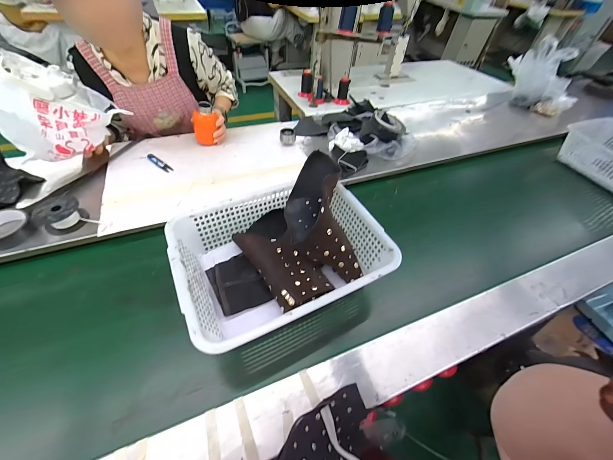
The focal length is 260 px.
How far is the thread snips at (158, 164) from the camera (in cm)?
75.5
